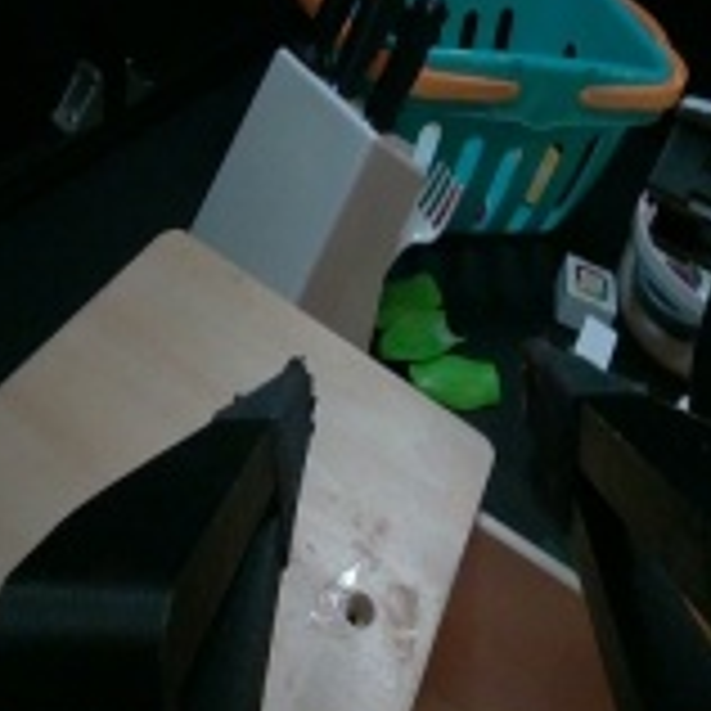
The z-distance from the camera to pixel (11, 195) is 42.6 centimetres.
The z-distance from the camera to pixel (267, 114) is 32.7 centimetres.
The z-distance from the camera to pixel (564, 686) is 26.5 centimetres.
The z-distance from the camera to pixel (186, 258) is 26.8 centimetres.
